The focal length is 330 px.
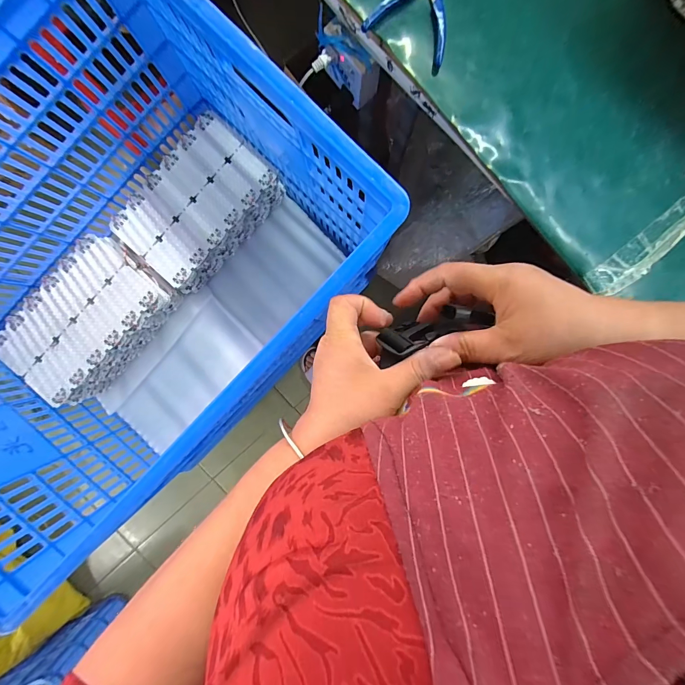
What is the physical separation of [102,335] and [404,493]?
730mm

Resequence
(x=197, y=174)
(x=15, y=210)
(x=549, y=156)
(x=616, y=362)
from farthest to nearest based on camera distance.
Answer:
(x=197, y=174) > (x=15, y=210) > (x=549, y=156) > (x=616, y=362)

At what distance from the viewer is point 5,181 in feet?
1.58

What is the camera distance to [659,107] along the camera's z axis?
0.45 meters

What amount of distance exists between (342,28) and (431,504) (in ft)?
2.05

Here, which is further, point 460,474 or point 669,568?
point 460,474

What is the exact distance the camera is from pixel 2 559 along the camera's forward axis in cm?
43.6

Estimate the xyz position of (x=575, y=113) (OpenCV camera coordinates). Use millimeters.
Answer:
(314, -309, 450)

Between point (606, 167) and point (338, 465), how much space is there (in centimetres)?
54.4

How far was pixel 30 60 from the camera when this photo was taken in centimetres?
40.1

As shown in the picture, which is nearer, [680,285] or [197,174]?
[680,285]

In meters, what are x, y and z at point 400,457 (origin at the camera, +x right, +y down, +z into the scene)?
(0.027, 0.054, 0.156)

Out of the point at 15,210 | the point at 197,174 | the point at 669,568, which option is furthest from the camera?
the point at 197,174

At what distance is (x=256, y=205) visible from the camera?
26.57 inches

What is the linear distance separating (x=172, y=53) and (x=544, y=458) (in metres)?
0.72

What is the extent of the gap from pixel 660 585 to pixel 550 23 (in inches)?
24.84

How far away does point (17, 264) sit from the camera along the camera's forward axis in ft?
1.98

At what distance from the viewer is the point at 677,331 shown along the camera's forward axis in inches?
7.30

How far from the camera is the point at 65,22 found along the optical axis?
398mm

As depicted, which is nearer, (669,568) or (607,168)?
(669,568)

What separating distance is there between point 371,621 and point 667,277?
58.5 centimetres

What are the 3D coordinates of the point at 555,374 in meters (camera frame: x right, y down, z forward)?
(0.106, 0.016, 0.166)

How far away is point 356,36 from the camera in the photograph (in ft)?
1.58
